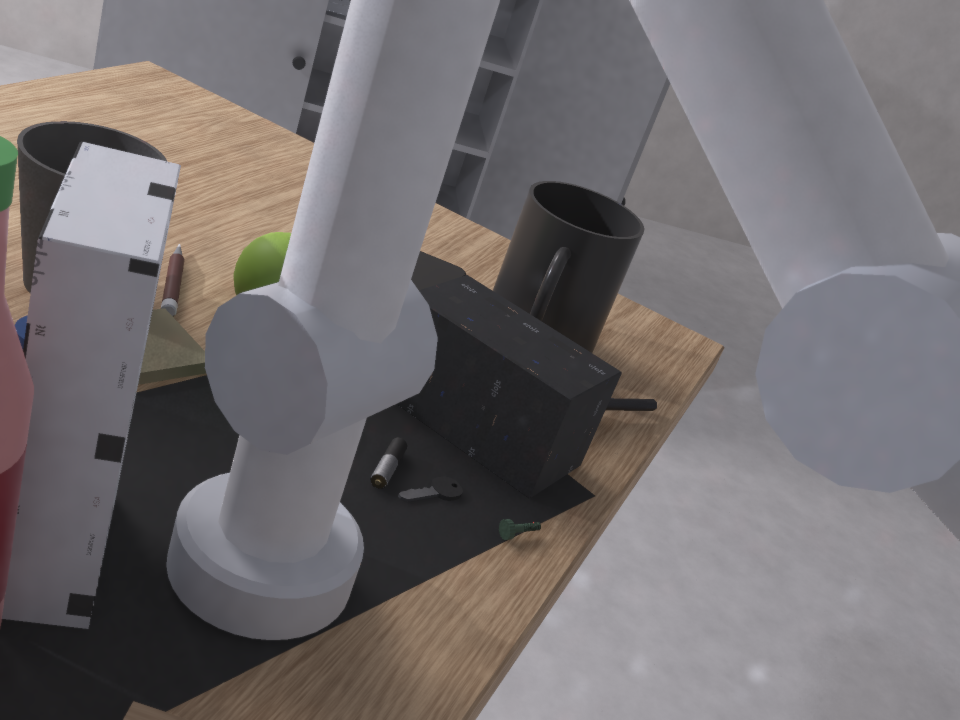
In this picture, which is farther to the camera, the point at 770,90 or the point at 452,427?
the point at 452,427

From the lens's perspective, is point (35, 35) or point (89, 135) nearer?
point (89, 135)

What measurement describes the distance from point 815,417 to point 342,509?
28.8cm

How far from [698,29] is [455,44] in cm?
9.9

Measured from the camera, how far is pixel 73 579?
19.22 inches

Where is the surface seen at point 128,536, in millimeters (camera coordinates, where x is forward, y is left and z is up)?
(563, 176, -89)

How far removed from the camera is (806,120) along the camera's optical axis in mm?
346

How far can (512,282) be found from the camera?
842 mm

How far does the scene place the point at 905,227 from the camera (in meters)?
0.351

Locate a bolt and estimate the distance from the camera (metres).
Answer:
[511,529], 0.650 metres

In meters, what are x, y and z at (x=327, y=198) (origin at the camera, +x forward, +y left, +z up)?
(0.442, 0.060, 0.064)

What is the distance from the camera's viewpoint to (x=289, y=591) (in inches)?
20.38

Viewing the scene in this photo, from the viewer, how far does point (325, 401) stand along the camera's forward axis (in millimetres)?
455

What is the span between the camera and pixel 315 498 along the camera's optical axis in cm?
51.4

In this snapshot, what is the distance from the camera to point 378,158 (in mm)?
429

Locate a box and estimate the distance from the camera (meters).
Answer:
(510, 387), 0.685 meters

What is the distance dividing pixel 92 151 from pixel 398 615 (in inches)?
10.66

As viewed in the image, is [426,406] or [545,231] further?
[545,231]

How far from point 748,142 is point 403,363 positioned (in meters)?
0.197
